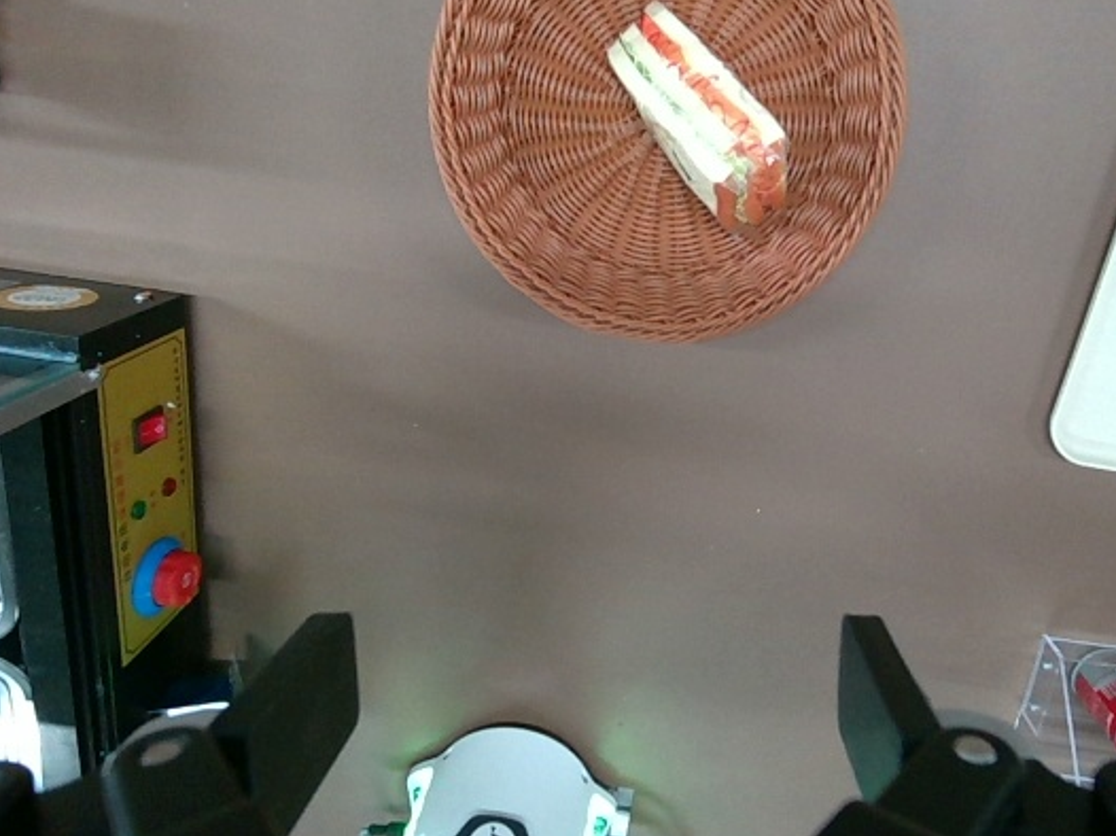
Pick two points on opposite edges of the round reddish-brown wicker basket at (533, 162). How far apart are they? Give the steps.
Actual span ≈ 29.1 cm
Edges: (429, 92), (904, 92)
Span in the image = 904 - 429 = 475 px
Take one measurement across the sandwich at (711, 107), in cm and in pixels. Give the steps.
Actual span ≈ 5.6 cm
Edges: (664, 149), (739, 84)
Span in the image = √((739 - 664)² + (149 - 84)²) = 99 px
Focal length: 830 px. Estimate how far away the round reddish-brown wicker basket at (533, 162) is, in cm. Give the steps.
Depth = focal length × actual span / span in the image = 830 × 29.1 / 475 = 50.8 cm
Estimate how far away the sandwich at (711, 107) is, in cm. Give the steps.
Depth = focal length × actual span / span in the image = 830 × 5.6 / 99 = 46.9 cm
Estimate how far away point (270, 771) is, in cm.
11.6
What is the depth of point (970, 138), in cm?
55.3
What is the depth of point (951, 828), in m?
0.088
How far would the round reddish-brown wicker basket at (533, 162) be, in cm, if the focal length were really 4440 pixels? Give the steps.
Depth = focal length × actual span / span in the image = 4440 × 29.1 / 475 = 272.0 cm
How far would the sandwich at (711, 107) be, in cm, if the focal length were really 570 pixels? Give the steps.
Depth = focal length × actual span / span in the image = 570 × 5.6 / 99 = 32.2 cm
